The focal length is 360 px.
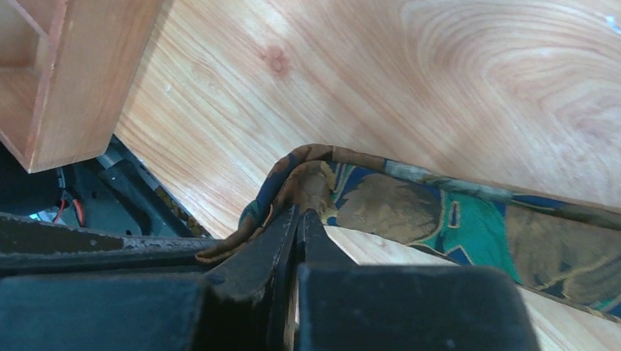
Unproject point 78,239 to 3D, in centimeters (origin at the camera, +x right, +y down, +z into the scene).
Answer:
(-5.6, 1.5, 8.7)

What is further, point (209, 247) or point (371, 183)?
point (371, 183)

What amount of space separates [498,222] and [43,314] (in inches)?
5.48

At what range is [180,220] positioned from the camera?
245 mm

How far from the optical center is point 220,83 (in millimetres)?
189

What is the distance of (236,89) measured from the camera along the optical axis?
185 mm

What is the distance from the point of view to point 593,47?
114 mm

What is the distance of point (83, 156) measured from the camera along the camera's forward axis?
24.0 cm

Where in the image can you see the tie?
[465, 221]

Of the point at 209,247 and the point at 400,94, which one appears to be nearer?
the point at 209,247

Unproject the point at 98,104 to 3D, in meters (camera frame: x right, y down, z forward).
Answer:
(-0.127, -0.042, 0.213)

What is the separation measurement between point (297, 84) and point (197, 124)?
0.07 meters

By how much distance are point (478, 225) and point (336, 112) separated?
76 mm

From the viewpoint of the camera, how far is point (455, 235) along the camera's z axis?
0.14 m

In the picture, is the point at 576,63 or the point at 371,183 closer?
the point at 576,63

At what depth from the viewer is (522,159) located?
133mm

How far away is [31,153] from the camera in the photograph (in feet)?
0.67

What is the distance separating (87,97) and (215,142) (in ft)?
0.25
